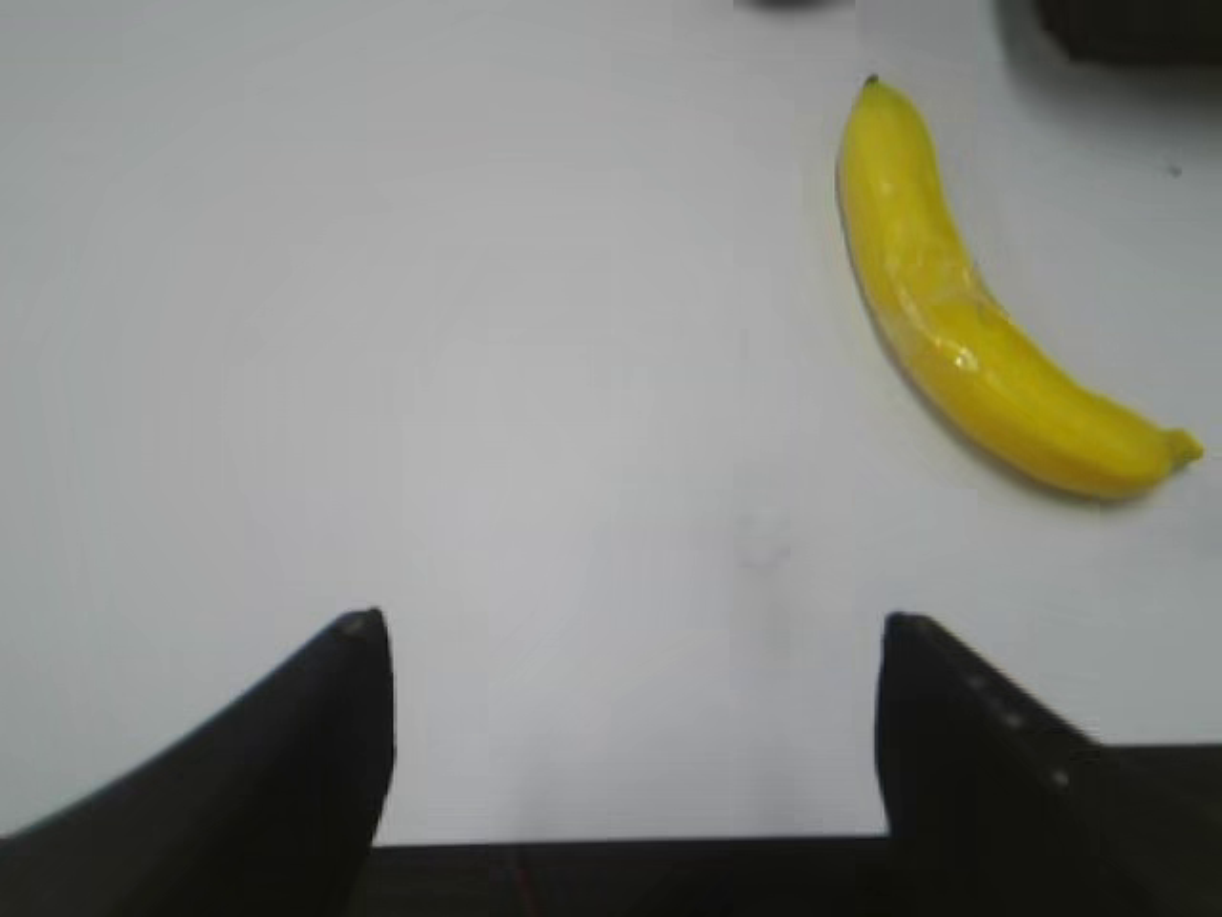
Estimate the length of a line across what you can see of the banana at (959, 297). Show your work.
True size ≈ 16.5 cm
Edge pixels: (841, 157), (1126, 497)
Apparent size = √((1126 − 841)² + (497 − 157)²) = 444 px
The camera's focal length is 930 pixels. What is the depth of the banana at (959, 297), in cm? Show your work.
Distance from the camera = focal length × true size / apparent size = 930 × 16.5 / 444 = 34.6 cm
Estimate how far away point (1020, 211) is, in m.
0.39
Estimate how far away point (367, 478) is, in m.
0.34
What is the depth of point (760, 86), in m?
0.41
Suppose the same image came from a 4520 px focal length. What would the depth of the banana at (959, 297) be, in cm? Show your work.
Distance from the camera = focal length × true size / apparent size = 4520 × 16.5 / 444 = 168.0 cm
